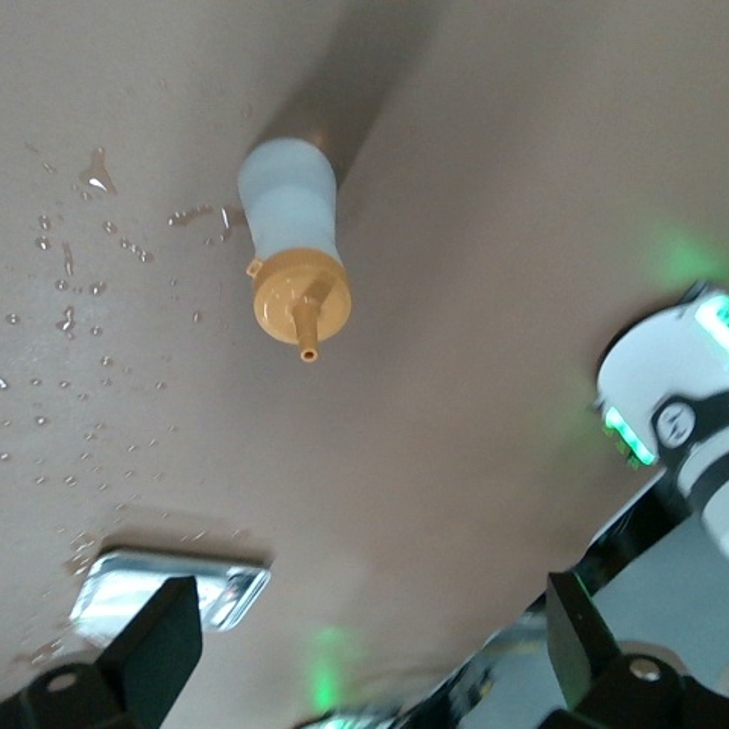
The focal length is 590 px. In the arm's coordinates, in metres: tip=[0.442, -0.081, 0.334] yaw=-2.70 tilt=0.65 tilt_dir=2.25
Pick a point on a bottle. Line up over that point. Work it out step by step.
Bottle: pixel (295, 243)
Spot straight below the gripper: (305, 126)
Gap right in the image ~ -0.015 m
Gap up in the image ~ -0.013 m
Image right, in the arm's axes = (cos(yaw), sin(yaw)) = (cos(-2.70), sin(-2.70)) = (-0.904, -0.427)
Image up, in the arm's axes = (-sin(yaw), cos(yaw)) = (0.427, -0.904)
Move = gap right * image right + gap up * image up = -0.015 * (-0.904, -0.427) + (-0.013) * (0.427, -0.904) = (0.008, 0.018) m
Target = tip + move = (0.442, -0.081) + (0.008, 0.018) = (0.450, -0.063) m
Distance to move = sqrt(0.008**2 + 0.018**2) = 0.01970 m
Lined up before the move (within 0.02 m)? 0.01970 < 0.02, so yes
